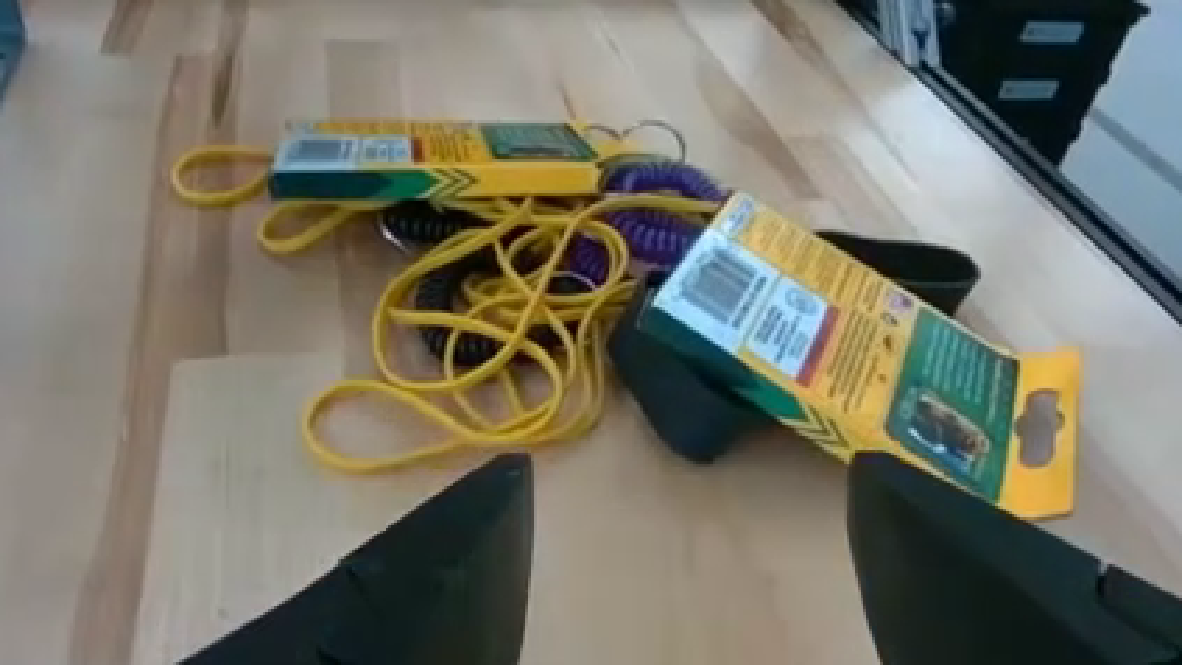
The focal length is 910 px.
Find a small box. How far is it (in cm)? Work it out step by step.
Location: (792, 322)
Edge pixels: (675, 271), (1074, 460)
Span in pixels = √((1074 − 675)² + (460 − 271)²) = 441 px
Physical span ≈ 11.0 cm
Distance from the camera = focal length × physical span ÷ span in pixels = 910 × 11.0 ÷ 441 = 22.7 cm
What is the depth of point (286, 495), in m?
0.208
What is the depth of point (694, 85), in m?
0.399
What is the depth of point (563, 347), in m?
0.251
